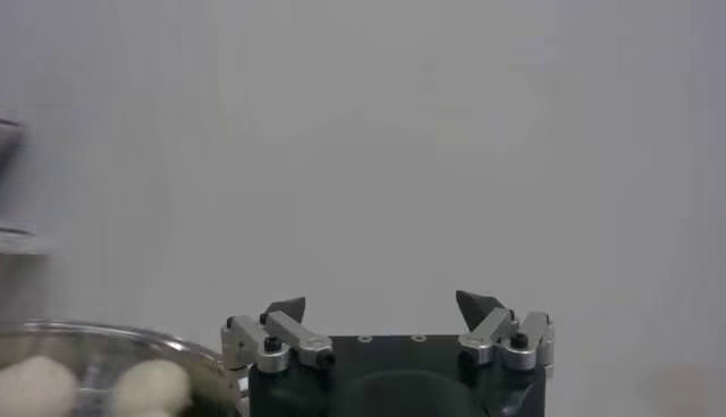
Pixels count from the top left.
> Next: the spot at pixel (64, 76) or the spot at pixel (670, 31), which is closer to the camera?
the spot at pixel (670, 31)
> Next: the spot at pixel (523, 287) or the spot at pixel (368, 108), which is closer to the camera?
the spot at pixel (523, 287)
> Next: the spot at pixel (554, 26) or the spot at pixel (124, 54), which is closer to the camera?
the spot at pixel (554, 26)
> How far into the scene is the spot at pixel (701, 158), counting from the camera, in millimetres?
approximately 461 millimetres
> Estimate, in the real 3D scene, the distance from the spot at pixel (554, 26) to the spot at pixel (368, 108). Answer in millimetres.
approximately 305 millimetres
